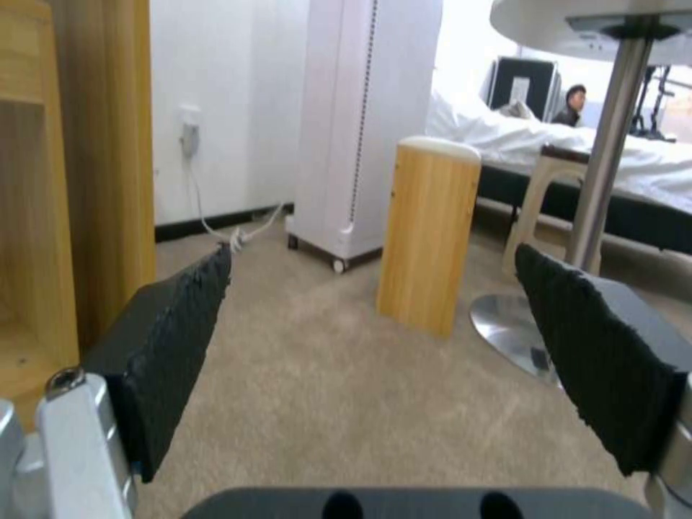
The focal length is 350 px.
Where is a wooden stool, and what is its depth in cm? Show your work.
Pixel: (436, 171)
Endpoints: (388, 229), (468, 242)
Size in the image = √((468 - 388)² + (242 - 229)²) = 81 px
Physical size ≈ 22.7 cm
Depth = focal length × physical size / size in the image = 350 × 22.7 / 81 = 98.1 cm
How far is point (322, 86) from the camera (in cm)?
128.1
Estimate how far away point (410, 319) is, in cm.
108.8
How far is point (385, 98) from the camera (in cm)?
133.2
